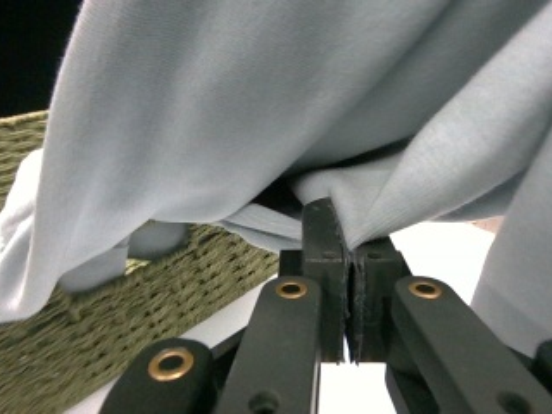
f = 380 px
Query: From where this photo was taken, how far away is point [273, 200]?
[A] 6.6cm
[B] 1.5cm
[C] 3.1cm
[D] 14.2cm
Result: D
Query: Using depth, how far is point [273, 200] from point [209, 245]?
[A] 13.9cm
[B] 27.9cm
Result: A
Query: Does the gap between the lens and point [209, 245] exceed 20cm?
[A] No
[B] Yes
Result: B
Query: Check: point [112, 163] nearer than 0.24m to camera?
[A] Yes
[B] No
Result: A
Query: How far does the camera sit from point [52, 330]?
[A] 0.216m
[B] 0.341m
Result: A
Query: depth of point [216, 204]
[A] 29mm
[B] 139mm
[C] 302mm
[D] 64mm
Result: B
